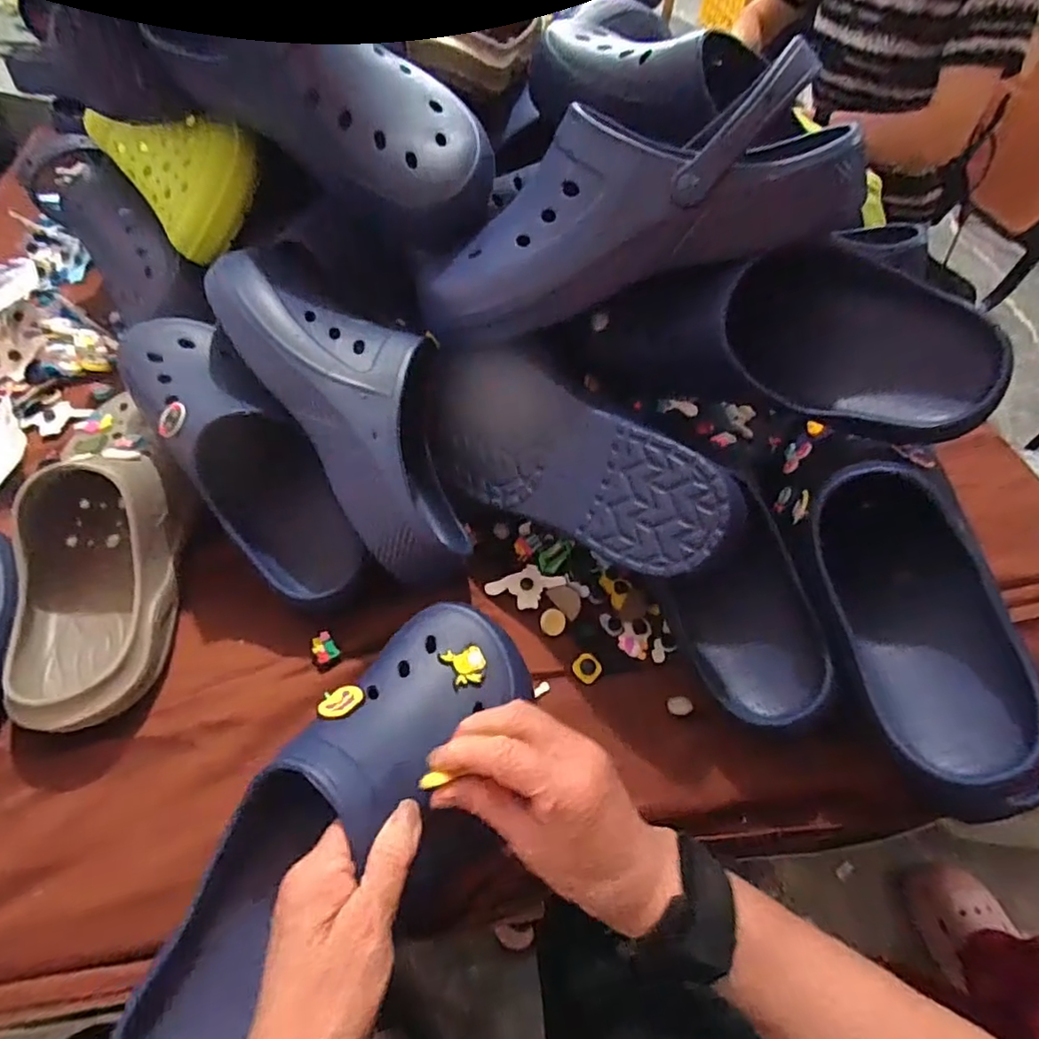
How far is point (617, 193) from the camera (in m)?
0.35
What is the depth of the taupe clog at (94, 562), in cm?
43.7
